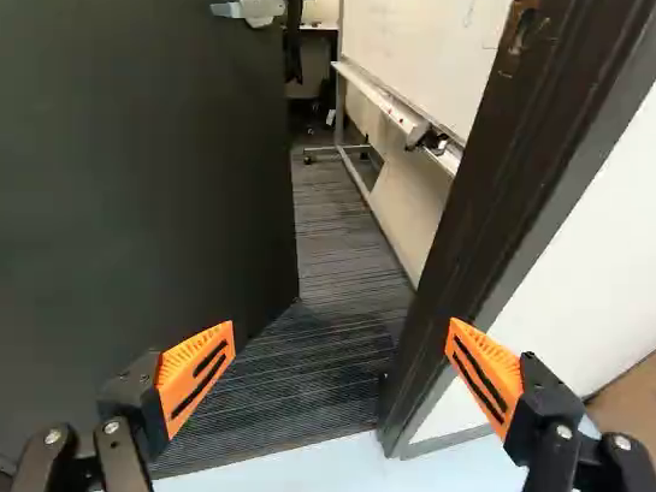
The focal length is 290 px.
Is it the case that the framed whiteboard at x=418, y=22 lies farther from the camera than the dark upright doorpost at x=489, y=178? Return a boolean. true
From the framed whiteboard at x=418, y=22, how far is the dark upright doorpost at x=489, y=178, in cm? They're about 94.3 cm apart.
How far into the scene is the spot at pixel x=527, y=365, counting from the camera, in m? 0.123 m, roughly.
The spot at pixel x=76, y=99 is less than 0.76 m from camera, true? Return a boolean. true
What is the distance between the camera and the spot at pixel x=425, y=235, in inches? It's 49.9 in away.
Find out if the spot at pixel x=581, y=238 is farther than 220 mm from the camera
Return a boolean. true
